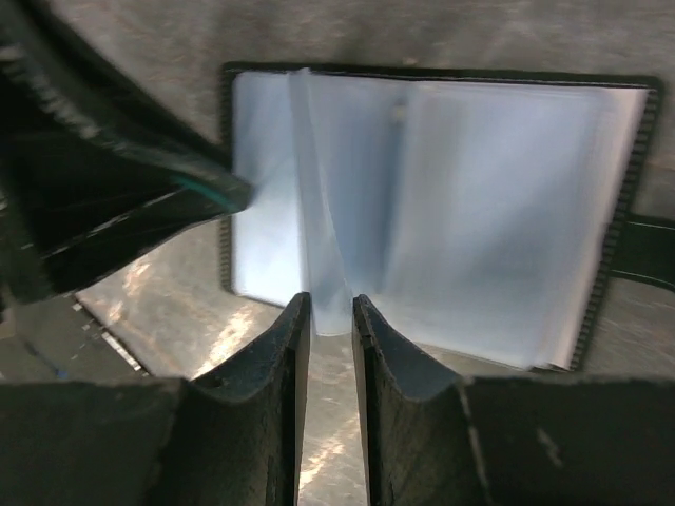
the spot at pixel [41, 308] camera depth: 270 mm
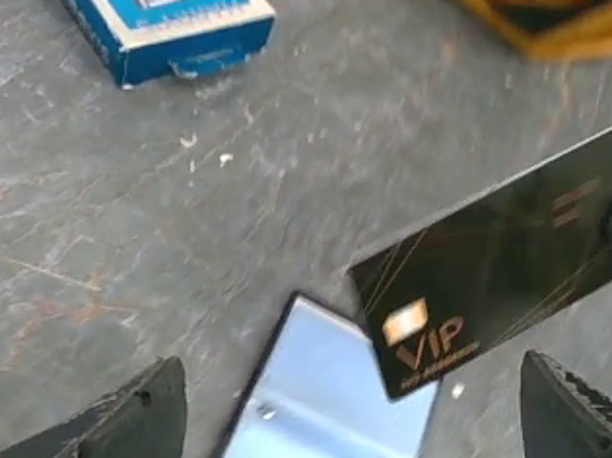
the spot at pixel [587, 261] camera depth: 210 mm
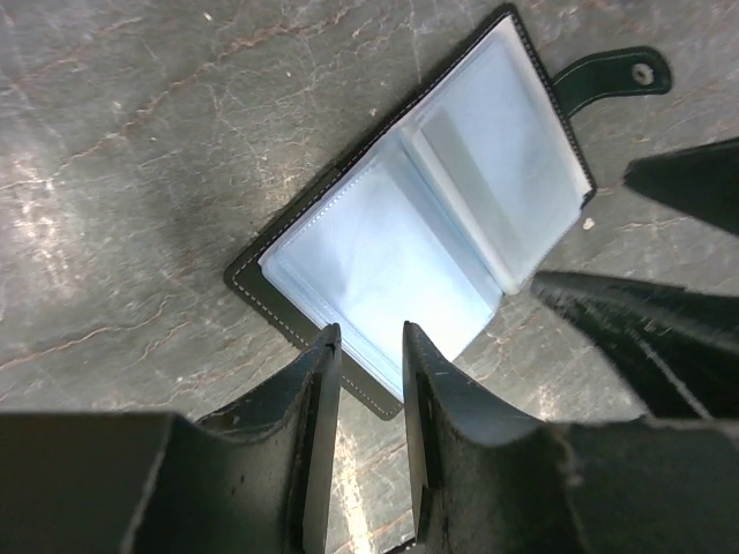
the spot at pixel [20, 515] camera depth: 29 mm
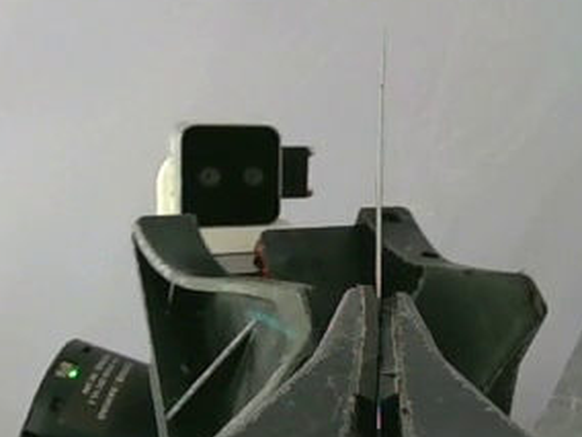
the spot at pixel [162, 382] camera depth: 251 mm
